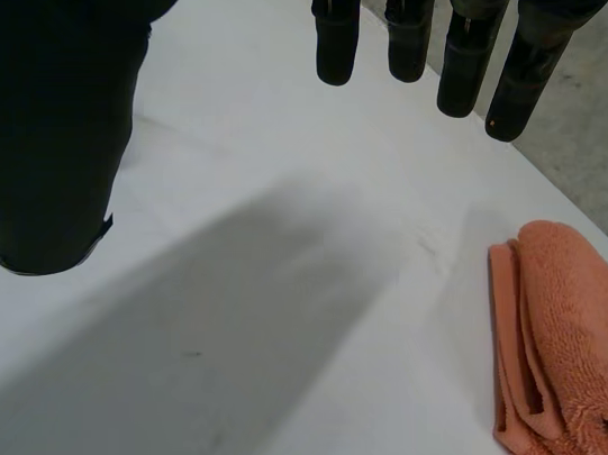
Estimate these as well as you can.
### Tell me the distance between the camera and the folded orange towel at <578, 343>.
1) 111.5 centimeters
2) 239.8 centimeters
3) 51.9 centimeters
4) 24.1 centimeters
4)

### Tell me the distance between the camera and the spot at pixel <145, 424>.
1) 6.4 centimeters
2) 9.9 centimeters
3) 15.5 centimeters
3)

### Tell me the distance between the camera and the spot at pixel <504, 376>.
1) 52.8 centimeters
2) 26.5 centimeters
2)

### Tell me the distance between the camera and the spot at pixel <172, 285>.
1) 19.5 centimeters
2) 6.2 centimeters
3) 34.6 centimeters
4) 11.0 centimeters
1)

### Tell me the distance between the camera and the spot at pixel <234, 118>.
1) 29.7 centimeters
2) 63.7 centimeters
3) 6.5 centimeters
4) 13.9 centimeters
1)

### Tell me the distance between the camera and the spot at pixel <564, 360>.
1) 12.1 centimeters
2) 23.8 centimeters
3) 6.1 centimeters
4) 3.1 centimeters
2)

